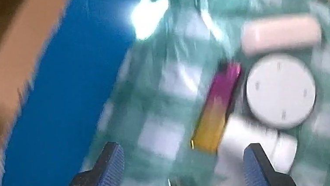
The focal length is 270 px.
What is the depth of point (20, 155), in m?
0.136
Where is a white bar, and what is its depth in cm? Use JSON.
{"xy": [281, 32], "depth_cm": 20.9}
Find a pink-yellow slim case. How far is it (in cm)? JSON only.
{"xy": [217, 111], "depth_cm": 21.9}
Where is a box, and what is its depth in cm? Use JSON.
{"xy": [88, 60], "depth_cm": 19.0}
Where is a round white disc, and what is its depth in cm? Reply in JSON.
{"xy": [281, 90], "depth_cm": 20.0}
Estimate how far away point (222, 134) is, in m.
0.198
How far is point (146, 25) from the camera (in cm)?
26.5
